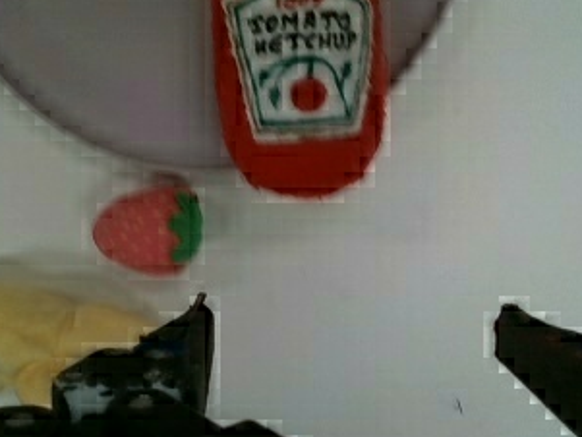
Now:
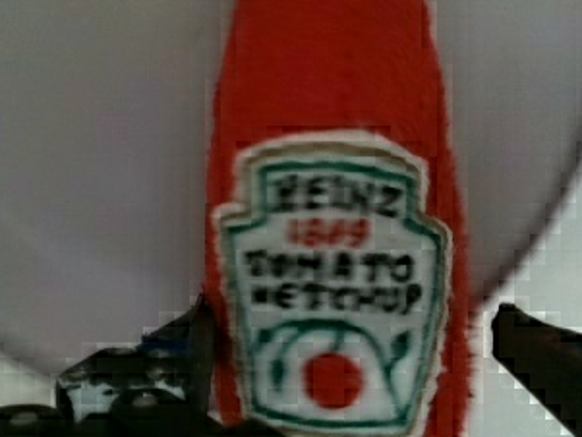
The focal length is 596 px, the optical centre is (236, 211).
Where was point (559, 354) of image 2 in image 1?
on the gripper
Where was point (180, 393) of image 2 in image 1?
on the gripper
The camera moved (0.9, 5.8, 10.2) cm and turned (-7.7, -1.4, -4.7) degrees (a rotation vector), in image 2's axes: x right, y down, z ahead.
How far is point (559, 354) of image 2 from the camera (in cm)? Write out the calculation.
Same point in image 1: it moves with the camera, so can't triangulate
Depth by eye ≈ 13.7 cm
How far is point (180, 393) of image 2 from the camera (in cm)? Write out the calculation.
Same point in image 1: it moves with the camera, so can't triangulate
Depth by eye ≈ 10.7 cm
